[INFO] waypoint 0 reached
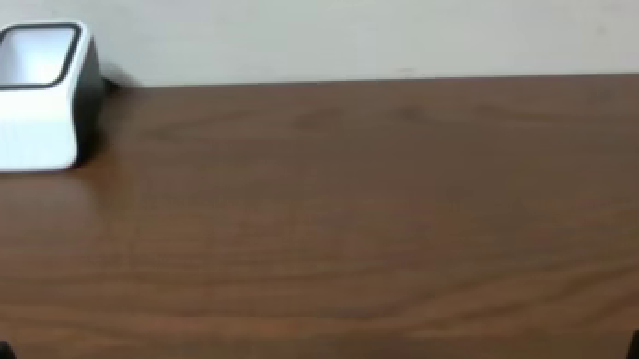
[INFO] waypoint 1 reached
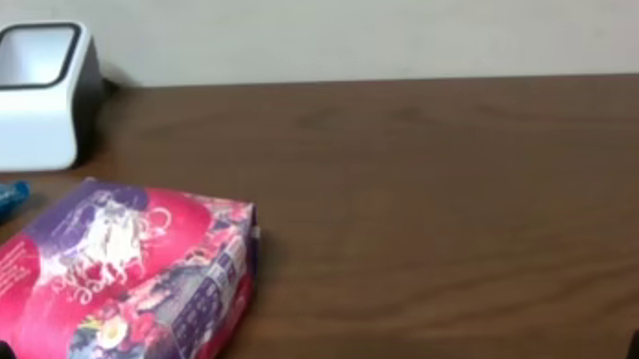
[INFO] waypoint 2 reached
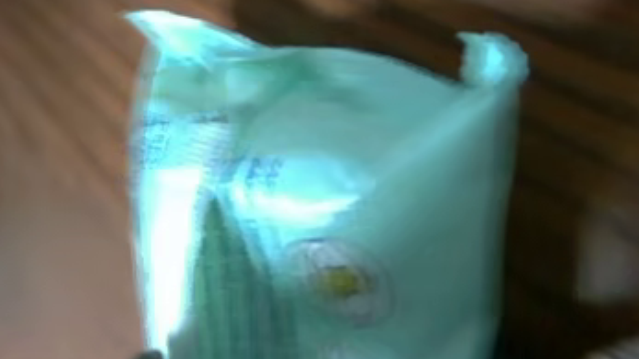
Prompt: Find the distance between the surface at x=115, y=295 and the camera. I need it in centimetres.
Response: 18.1

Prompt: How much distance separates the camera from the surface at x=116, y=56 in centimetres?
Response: 15.9

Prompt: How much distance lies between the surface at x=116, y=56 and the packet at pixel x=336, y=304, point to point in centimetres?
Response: 11.1

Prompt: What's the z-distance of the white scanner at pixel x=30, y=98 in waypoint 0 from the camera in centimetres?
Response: 43.9

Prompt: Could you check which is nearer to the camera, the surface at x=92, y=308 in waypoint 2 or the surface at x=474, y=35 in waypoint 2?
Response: surface at x=474, y=35 in waypoint 2

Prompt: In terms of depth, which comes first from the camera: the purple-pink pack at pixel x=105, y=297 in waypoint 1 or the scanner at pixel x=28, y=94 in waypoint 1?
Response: purple-pink pack

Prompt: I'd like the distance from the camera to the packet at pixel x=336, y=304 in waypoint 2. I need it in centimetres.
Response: 7.7

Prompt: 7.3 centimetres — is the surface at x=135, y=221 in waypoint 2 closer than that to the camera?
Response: no

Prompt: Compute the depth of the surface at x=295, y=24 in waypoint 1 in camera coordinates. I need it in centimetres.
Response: 56.1

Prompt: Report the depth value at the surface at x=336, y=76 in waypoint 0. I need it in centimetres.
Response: 59.0

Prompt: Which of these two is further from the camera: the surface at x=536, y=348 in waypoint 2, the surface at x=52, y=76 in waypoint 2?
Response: surface at x=52, y=76 in waypoint 2

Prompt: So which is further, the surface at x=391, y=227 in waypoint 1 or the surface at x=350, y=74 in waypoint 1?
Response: surface at x=350, y=74 in waypoint 1

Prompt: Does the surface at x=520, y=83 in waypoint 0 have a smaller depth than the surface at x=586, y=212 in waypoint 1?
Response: no

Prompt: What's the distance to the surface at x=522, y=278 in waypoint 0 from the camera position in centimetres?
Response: 35.1

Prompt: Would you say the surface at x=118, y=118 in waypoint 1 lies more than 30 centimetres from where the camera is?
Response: yes

